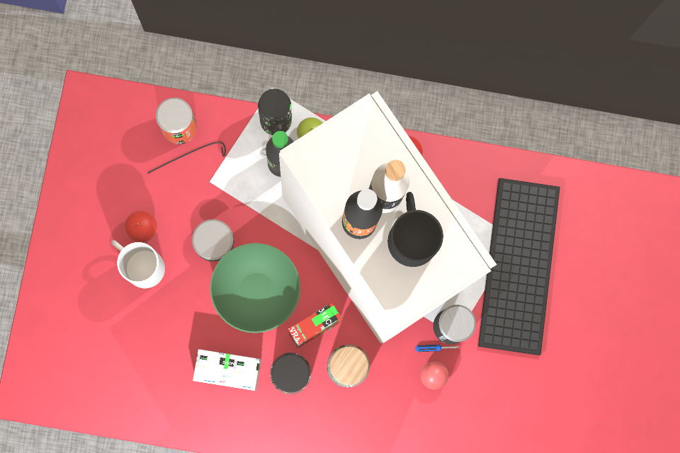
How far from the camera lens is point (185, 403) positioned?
2345 mm

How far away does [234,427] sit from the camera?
2342 millimetres

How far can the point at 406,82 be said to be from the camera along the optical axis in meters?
3.30

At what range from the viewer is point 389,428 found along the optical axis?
235.2 centimetres

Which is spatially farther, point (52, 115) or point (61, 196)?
point (52, 115)

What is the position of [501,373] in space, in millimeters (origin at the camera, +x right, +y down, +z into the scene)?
(335, 304, 2377)

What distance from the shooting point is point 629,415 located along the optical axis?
2374 millimetres

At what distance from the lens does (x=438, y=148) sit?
8.016 feet

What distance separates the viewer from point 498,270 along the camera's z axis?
2395mm

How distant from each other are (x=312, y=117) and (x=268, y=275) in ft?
1.12

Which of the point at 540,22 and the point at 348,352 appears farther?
the point at 540,22

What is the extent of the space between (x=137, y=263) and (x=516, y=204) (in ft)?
2.62

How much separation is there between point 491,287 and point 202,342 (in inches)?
23.89

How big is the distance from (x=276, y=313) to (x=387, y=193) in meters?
0.61

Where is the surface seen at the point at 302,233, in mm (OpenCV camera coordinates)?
(-78, 14, 2404)

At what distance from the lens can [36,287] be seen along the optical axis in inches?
93.28

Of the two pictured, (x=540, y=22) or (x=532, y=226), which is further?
(x=540, y=22)
